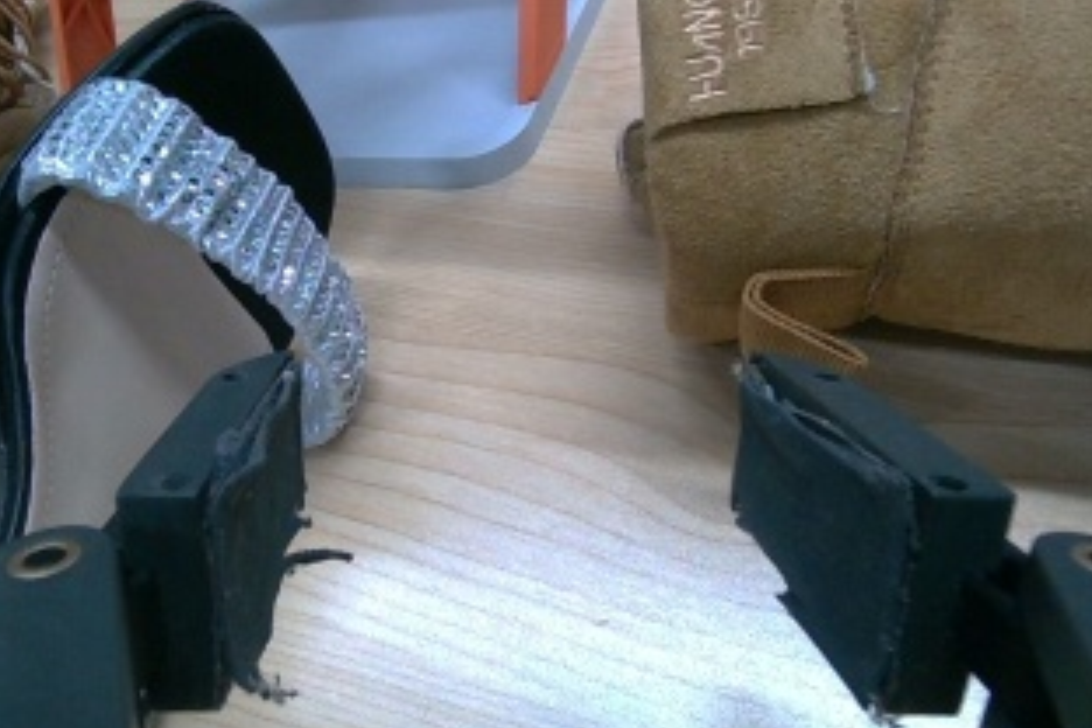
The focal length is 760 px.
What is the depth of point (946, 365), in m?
0.174
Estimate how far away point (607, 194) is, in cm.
24.2
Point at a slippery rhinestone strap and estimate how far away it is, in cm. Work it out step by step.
Position in the image: (127, 145)
Opposite edges: (60, 113), (363, 371)
Span in pixels = sqrt((363 - 60)**2 + (371 - 113)**2) = 398 px
Physical span ~ 8.8 cm
Distance = focal length * physical span / span in pixels = 760 * 8.8 / 398 = 16.8 cm
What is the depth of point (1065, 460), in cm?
15.4
